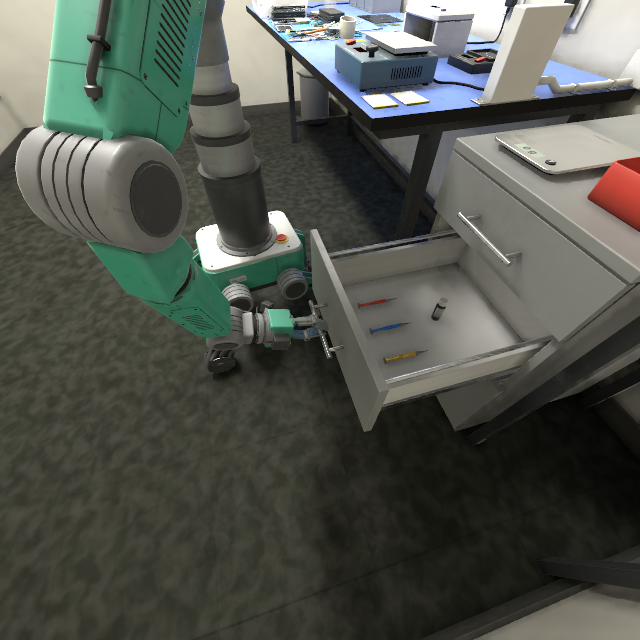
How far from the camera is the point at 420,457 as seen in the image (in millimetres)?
903

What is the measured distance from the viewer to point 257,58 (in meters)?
2.420

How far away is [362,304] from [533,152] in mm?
471

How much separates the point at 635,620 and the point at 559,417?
1.919 ft

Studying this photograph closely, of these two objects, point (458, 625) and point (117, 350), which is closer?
point (458, 625)

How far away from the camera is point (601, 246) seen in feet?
1.359

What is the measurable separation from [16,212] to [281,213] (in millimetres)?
1885

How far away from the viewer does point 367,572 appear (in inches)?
29.11

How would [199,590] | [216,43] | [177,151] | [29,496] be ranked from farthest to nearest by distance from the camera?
[177,151], [29,496], [199,590], [216,43]

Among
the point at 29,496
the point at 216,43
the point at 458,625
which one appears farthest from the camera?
the point at 29,496

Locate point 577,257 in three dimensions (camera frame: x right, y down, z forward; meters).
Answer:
(0.403, -0.098, 0.449)

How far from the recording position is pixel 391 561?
2.468 ft

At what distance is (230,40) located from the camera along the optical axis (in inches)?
90.32

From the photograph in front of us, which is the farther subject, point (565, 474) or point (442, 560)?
point (565, 474)

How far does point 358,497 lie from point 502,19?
5.519 feet

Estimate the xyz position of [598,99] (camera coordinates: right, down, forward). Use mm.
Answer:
(689, -545, 709)

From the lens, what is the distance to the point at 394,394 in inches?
22.95

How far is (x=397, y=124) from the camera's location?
24.61 inches

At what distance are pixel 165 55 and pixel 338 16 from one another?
1.498 metres

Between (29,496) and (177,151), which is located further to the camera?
(177,151)

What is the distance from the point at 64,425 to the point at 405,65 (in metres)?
1.470

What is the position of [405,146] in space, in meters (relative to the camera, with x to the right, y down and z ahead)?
(0.525, -1.066, 1.760)

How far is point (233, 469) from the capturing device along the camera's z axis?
0.886m
